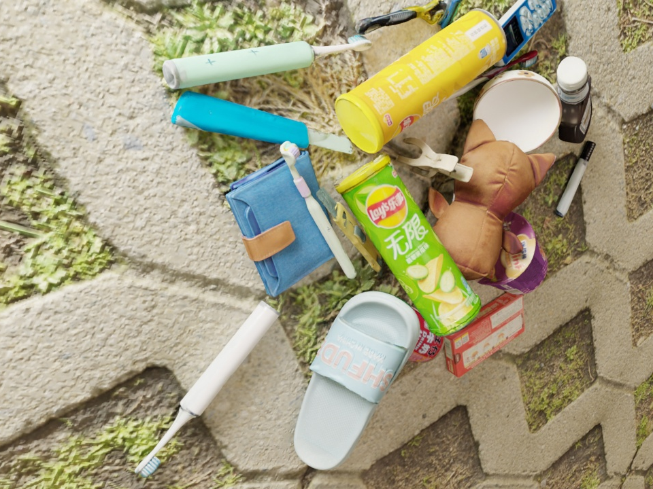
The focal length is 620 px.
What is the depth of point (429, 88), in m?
0.68
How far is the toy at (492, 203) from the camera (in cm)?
80.6
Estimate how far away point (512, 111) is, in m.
0.78
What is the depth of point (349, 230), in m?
0.71
